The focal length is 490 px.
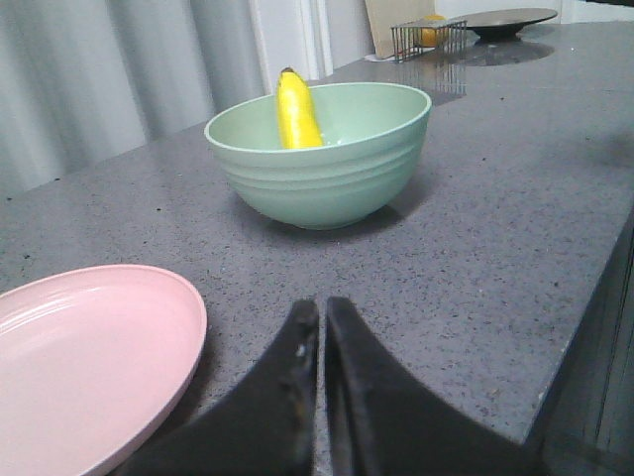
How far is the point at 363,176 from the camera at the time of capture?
1.186 ft

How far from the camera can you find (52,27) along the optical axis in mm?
641

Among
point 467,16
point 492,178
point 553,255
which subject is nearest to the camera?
point 553,255

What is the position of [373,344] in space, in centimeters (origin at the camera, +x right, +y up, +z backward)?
(1.0, -2.3, -8.9)

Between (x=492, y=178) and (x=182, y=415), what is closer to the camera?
(x=182, y=415)

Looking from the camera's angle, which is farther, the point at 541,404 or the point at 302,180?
the point at 302,180

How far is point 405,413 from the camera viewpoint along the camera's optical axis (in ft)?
0.215

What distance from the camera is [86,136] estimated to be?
0.709m

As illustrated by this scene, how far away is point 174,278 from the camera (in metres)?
0.343

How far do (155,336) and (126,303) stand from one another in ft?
0.153

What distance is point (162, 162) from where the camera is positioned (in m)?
0.643

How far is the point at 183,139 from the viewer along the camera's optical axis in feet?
2.380

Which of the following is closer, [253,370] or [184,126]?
[253,370]

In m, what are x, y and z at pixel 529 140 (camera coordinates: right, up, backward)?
(0.247, 0.091, -0.574)

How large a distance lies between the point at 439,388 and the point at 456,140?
1.316 feet

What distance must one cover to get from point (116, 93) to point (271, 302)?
50.4cm

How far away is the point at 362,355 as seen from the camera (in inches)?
3.30

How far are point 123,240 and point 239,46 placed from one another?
1.706 ft

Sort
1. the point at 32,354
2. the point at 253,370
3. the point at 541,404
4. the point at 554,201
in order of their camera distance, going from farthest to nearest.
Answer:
the point at 554,201 > the point at 32,354 > the point at 541,404 > the point at 253,370

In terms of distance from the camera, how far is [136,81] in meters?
0.737

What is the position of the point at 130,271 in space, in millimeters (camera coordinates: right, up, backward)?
(-139, -39, -363)

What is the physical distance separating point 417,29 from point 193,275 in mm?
804

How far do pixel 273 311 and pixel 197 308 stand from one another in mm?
55
